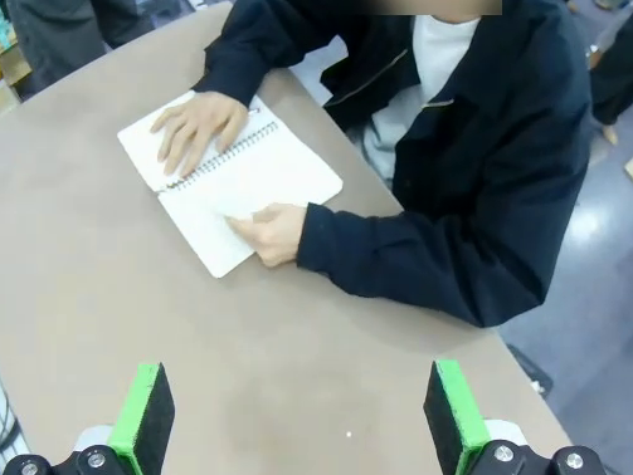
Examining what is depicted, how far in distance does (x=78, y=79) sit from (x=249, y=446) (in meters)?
0.644

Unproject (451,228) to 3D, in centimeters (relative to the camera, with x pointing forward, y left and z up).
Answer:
(53.3, -16.1, 1.2)

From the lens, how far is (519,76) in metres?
0.454

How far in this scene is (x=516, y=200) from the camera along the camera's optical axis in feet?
1.555

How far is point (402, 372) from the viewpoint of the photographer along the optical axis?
532mm

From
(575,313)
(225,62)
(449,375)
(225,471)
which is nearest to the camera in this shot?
(449,375)

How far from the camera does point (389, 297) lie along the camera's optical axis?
541mm

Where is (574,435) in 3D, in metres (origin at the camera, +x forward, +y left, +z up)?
(1.312, -0.894, -0.681)

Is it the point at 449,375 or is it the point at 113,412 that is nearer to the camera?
the point at 449,375

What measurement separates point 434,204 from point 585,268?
1.266 metres

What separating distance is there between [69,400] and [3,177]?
0.373 metres

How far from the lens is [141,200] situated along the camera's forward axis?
60.3 centimetres

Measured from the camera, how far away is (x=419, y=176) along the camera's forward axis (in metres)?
0.672

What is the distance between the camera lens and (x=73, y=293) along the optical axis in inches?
21.58

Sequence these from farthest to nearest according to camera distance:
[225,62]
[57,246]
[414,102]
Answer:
[414,102]
[225,62]
[57,246]

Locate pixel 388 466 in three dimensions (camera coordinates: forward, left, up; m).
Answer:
(0.488, -0.083, -0.269)

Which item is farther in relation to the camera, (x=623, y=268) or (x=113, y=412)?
(x=623, y=268)

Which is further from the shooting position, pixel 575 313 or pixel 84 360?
pixel 575 313

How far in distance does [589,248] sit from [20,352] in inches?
72.62

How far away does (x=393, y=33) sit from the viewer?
608mm

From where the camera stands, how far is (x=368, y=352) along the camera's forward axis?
1.771ft

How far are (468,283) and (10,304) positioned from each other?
0.603 meters

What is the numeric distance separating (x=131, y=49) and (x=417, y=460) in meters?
0.775
